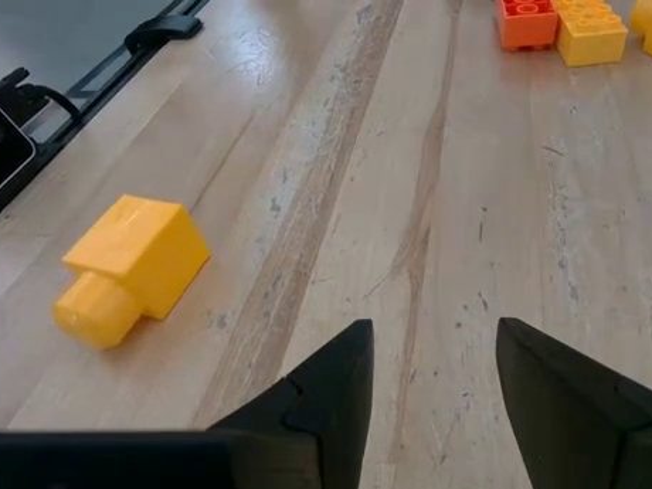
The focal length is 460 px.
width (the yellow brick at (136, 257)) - 0.060 m
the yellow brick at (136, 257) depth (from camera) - 0.170 m
